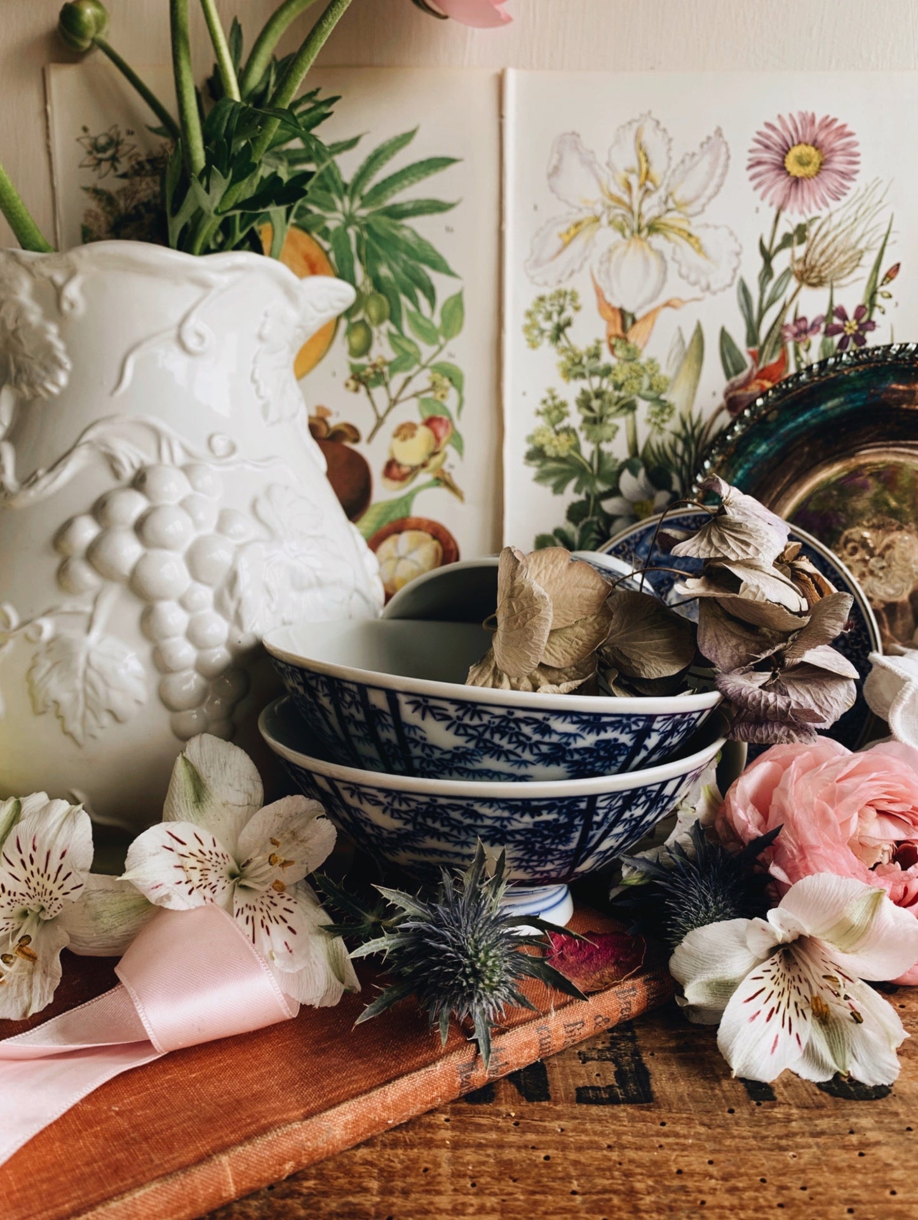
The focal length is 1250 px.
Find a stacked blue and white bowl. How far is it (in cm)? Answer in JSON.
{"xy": [472, 744], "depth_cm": 32.6}
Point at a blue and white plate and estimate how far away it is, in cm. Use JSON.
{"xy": [810, 550], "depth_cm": 43.3}
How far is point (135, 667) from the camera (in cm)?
36.0
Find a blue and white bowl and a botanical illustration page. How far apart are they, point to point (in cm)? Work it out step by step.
Blue and white bowl: at (490, 810), depth ~ 32.5 cm
Botanical illustration page: at (393, 262), depth ~ 47.2 cm
Offset across the image ~ 18.6 cm
Depth offset = 47.2 - 32.5 = 14.7 cm
Straight-line distance = sqrt(offset across the image**2 + depth offset**2) = sqrt(18.6**2 + 14.7**2) = 23.7 cm
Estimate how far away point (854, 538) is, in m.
0.472
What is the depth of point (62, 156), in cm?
46.0
